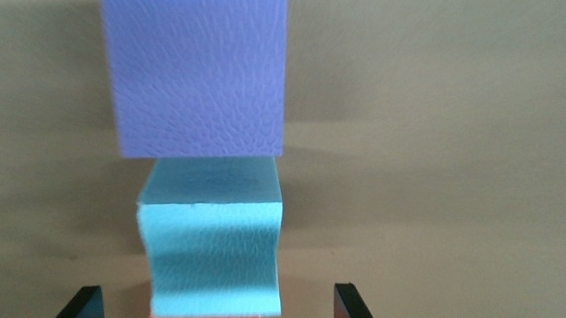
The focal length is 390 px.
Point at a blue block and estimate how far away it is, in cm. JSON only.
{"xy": [209, 213], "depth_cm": 14.4}
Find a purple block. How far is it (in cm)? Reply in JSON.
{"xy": [196, 51], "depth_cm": 12.9}
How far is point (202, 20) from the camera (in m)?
0.125
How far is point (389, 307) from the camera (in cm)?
25.6
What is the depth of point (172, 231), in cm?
14.7
